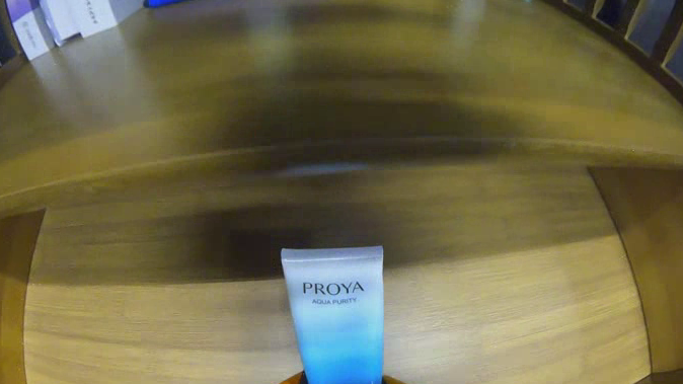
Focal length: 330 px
Depth to the white-to-blue cosmetic tube at (337, 338), please. Use centimeters. Return JSON.
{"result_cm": 10.2}

does the camera sit more than 35 centimetres from the point at (77, 341)
Return JSON.
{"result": false}

Between the point at (410, 171) and the point at (176, 323), which is further from where the shot was taken? Return JSON.
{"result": "point at (410, 171)"}

Distance between the white-to-blue cosmetic tube at (337, 338) and the point at (502, 288) please
Use centimeters. Return JSON.
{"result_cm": 12.8}

Depth estimate for the point at (155, 231), please. Use centimeters. Return JSON.
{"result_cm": 19.4}

Find the depth of the point at (568, 309). Use centimeters. Return JSON.
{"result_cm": 17.1}

What distance separates the point at (492, 260) from the camera (centimeters)? Return JSON.
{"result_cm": 19.1}

